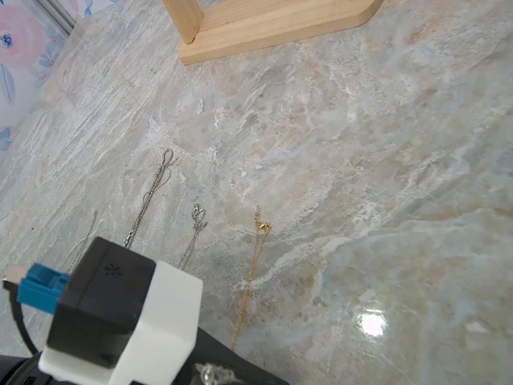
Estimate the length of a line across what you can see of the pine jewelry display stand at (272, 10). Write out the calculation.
True size ≈ 23.7 cm
Edges: (167, 10), (376, 10)
Size in pixels = 376 - 167 = 209 px
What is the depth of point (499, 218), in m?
0.178
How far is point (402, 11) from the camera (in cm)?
26.9
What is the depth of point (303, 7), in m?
0.321
